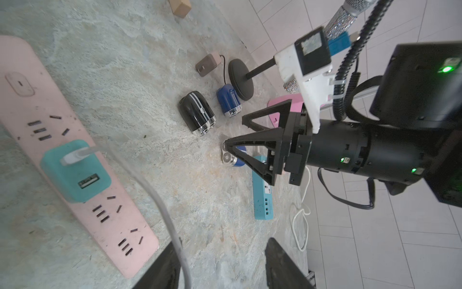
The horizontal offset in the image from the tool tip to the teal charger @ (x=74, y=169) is 0.109 m to the left.
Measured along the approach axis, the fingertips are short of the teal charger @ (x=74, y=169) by 0.037 m.
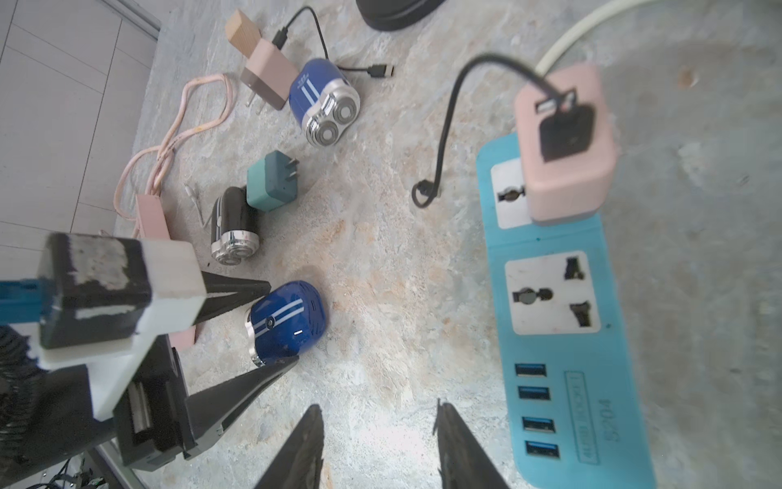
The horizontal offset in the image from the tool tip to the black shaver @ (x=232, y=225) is 0.145 m to the left.
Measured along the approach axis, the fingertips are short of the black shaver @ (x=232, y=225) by 0.190 m.
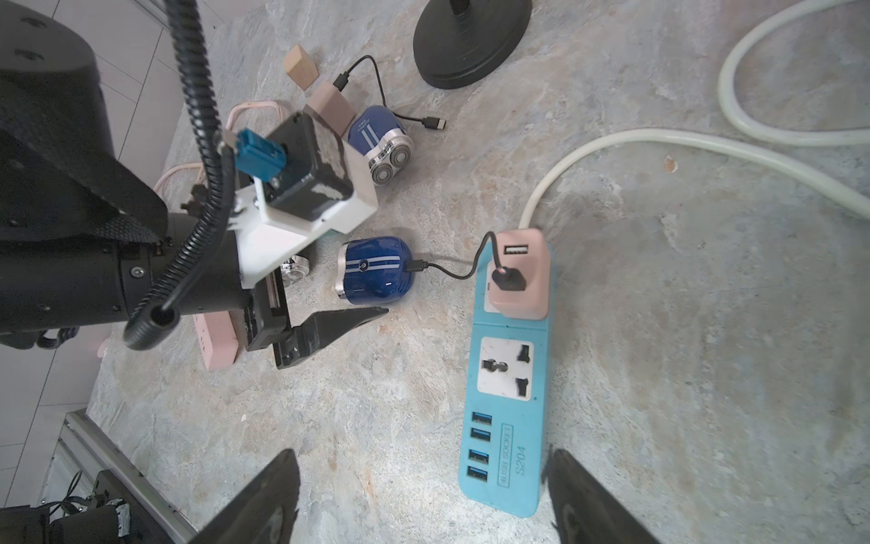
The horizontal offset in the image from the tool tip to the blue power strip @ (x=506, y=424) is 0.052 m to the right.
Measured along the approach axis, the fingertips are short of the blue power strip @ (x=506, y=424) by 0.074 m.
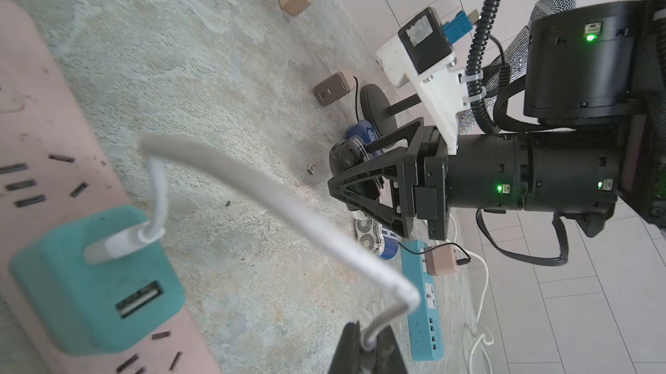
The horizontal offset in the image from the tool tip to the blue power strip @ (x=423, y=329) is 0.073 m to the right.
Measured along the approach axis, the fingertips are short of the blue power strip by 0.185 m.
